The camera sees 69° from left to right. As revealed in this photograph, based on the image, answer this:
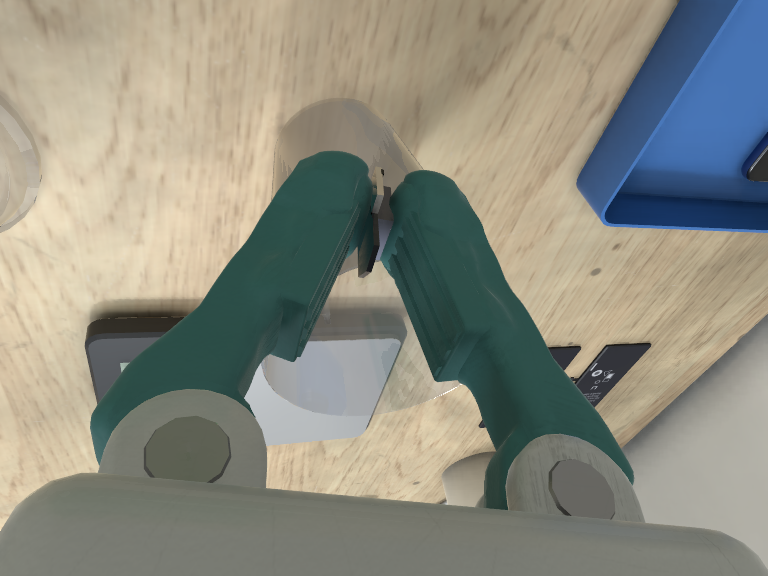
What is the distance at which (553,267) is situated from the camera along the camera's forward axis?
1.175 ft

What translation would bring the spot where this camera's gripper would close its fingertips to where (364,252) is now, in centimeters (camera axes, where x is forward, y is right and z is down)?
(-1.1, -0.2, 1.2)

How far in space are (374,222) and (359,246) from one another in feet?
0.037

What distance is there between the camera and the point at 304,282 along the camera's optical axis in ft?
0.289

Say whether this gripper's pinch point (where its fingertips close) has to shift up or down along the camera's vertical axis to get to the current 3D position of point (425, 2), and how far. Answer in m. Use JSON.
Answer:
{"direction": "up", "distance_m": 0.092}

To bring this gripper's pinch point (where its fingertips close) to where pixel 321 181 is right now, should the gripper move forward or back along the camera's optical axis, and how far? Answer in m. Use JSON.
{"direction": "back", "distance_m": 0.018}

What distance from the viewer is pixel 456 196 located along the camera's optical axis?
0.362 ft

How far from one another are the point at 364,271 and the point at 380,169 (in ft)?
0.071

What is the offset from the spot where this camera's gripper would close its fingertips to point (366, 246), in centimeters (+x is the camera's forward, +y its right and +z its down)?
(-1.2, -0.1, 1.1)

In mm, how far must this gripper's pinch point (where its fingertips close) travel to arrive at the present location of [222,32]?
128

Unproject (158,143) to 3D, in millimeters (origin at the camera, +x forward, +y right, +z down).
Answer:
(234, -95, -61)

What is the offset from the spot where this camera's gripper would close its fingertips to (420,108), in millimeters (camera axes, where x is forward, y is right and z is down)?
(128, 18, -62)

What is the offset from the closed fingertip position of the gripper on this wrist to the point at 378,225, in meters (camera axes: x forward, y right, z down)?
(-0.010, 0.001, 0.006)

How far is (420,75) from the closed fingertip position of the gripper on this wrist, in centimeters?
13.8

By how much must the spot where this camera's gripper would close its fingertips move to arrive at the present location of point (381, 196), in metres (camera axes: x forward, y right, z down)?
(-0.014, 0.002, 0.001)

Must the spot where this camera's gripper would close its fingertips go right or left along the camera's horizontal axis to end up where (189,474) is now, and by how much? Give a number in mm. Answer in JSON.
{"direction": "left", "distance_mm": 19}

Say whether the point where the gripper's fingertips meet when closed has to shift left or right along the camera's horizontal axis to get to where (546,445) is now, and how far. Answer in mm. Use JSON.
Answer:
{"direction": "right", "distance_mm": 25}

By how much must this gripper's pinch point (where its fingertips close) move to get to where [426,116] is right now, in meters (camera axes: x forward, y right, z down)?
(0.132, 0.021, -0.059)

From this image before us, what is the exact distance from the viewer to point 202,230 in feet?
0.894
